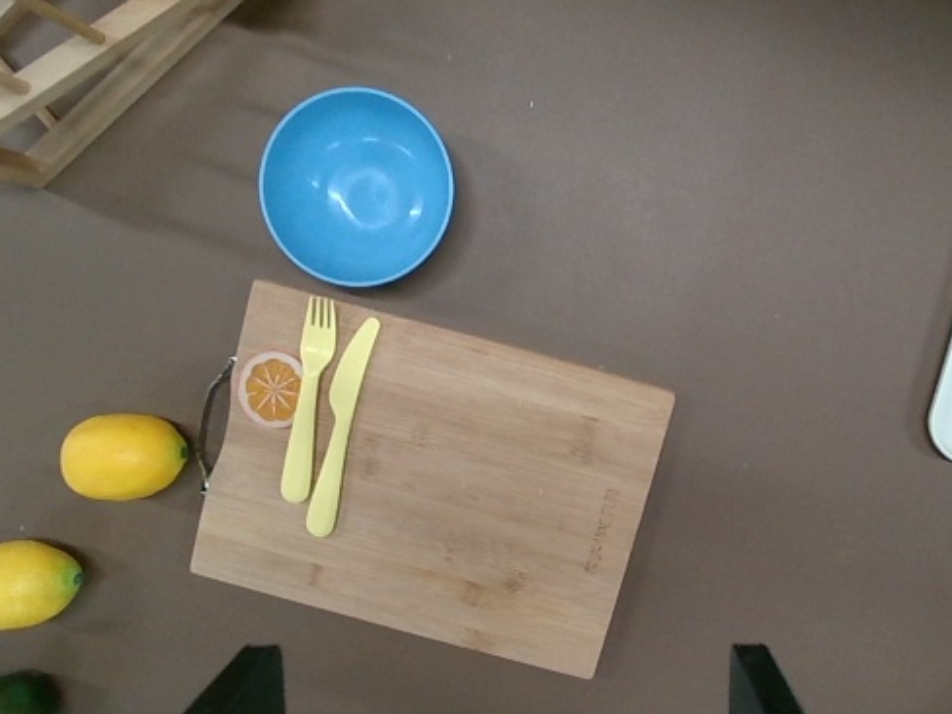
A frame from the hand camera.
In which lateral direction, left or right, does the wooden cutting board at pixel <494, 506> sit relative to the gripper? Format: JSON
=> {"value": "left"}
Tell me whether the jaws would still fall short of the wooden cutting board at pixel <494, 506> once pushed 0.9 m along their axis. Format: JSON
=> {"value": false}
